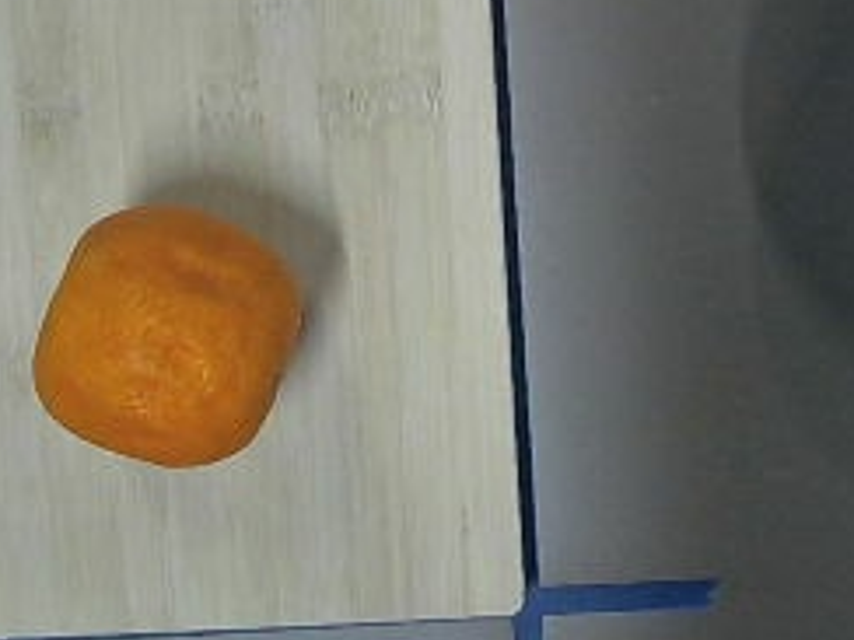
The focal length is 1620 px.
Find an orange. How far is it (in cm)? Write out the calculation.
Pixel: (166, 337)
Opposite edges: (119, 453), (219, 218)
Size in the image = √((219 - 119)² + (453 - 218)²) = 255 px
Physical size ≈ 7.2 cm
Depth = focal length · physical size / size in the image = 1620 · 7.2 / 255 = 45.7 cm
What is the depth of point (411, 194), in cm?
51.5
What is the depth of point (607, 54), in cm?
51.5
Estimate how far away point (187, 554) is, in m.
0.53
